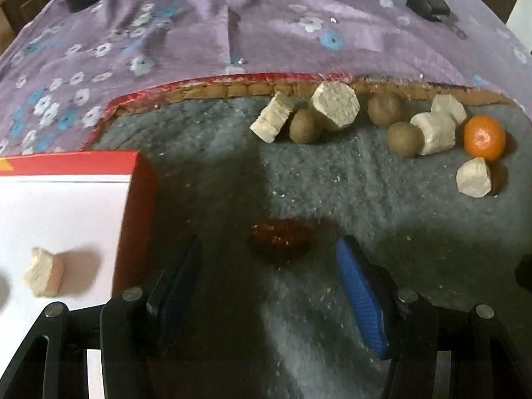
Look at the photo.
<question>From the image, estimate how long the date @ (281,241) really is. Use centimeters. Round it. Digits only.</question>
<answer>3</answer>
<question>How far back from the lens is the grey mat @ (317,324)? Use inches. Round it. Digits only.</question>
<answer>5</answer>
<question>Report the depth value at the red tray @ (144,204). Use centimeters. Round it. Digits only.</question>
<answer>13</answer>
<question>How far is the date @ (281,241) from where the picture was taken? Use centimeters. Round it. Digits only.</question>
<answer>13</answer>
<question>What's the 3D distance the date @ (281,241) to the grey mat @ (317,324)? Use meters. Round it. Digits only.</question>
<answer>0.04</answer>
